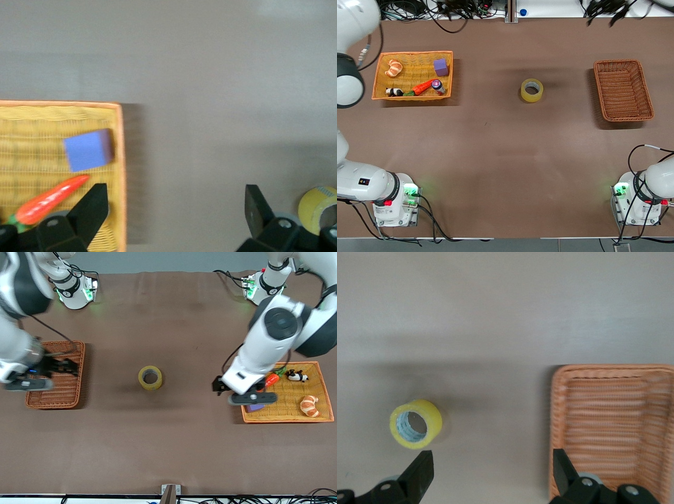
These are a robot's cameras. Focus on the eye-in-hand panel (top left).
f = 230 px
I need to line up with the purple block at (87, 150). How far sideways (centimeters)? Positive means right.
-16.7
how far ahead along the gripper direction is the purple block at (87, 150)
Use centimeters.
23.4
